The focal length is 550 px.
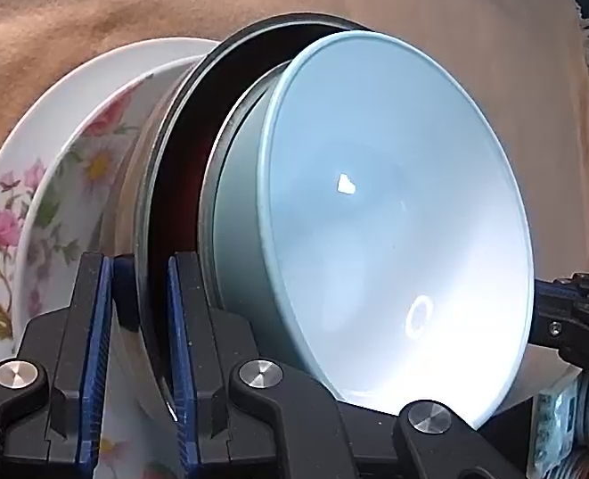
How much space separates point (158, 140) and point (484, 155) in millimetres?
102

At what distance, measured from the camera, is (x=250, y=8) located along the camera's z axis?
262 millimetres

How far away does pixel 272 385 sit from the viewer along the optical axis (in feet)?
0.27

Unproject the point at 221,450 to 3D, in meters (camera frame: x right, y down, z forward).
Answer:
(-0.009, 0.030, 0.073)

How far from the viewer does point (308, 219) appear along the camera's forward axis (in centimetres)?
13.8

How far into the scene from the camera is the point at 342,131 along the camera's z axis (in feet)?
0.46

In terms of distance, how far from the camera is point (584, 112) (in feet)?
1.96

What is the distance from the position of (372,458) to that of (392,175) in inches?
3.69

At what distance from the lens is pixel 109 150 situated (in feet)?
0.52

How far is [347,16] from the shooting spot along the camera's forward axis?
31.8 centimetres

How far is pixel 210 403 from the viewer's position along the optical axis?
7.8 centimetres

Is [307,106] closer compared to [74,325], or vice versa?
[74,325]

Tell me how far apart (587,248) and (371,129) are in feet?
1.82

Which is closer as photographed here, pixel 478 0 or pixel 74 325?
pixel 74 325

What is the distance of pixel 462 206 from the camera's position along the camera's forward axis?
0.16 m

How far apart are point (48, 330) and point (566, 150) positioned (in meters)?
0.60

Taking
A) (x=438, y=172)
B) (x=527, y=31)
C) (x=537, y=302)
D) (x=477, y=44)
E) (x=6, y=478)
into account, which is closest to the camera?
(x=6, y=478)

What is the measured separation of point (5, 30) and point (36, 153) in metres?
0.06

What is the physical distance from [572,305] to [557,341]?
1.3cm

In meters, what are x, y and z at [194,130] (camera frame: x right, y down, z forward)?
(-0.023, -0.025, 0.125)

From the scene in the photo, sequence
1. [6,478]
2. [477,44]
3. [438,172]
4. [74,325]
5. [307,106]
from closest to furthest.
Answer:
[6,478] < [74,325] < [307,106] < [438,172] < [477,44]

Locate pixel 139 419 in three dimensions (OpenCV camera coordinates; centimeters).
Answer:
(-4.5, 5.8, 16.2)

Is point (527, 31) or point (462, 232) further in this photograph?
point (527, 31)
